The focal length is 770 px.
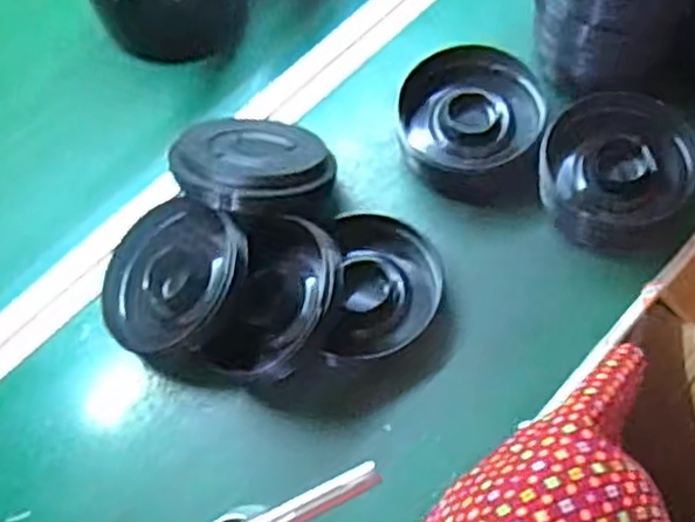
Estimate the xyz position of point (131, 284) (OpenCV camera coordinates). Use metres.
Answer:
(-0.161, 0.021, 0.626)

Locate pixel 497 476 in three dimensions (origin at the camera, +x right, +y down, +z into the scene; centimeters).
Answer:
(9.1, 13.1, 44.5)

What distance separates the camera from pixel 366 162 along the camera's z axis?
67.3cm

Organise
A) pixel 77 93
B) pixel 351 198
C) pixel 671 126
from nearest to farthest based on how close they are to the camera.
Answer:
pixel 671 126, pixel 351 198, pixel 77 93

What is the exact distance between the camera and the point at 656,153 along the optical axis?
59.0 centimetres

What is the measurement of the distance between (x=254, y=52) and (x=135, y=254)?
24.5 centimetres

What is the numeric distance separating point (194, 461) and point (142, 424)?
0.159 ft

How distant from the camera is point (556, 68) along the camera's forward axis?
0.67 meters

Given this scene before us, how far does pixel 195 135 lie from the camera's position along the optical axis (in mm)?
635

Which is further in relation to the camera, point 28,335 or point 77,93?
point 77,93

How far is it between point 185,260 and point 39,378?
0.474 feet

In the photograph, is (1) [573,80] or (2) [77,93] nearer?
(1) [573,80]

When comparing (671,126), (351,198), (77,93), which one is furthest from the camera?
(77,93)

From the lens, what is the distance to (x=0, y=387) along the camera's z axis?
2.067ft

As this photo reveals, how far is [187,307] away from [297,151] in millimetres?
153

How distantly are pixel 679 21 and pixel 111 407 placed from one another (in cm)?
53.2

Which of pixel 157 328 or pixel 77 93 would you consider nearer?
pixel 157 328

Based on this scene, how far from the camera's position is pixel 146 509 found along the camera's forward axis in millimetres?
566

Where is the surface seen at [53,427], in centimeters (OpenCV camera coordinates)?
(-21.3, 12.6, 60.2)

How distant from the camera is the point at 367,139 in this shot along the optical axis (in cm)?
68.5

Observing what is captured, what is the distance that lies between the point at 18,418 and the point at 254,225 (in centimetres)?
23.1

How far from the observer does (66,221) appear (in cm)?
69.0

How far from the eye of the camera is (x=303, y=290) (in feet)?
1.89
